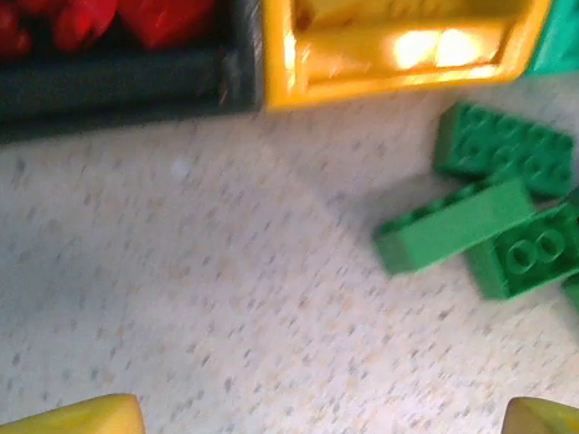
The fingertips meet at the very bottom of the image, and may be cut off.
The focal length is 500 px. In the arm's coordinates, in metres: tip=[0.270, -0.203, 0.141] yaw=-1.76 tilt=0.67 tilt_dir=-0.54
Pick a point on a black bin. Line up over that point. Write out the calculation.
Black bin: pixel (84, 92)
Going straight down, the gripper lands at: (246, 362)
Error right in the image ≈ -0.064 m
Error up in the image ≈ 0.098 m
Image right, in the arm's axes = (cos(yaw), sin(yaw)) = (cos(-1.76), sin(-1.76)) = (-0.188, -0.982)
Image up, in the arm's axes = (-sin(yaw), cos(yaw)) = (0.982, -0.188)
Move = error right × image right + error up × image up = -0.064 × (-0.188, -0.982) + 0.098 × (0.982, -0.188) = (0.108, 0.044) m
Target = tip + move = (0.270, -0.203) + (0.108, 0.044) = (0.378, -0.159) m
Distance to move = √(0.108² + 0.044²) = 0.117 m
Already lined up (within 0.02 m)? 0.117 ≥ 0.02, so no
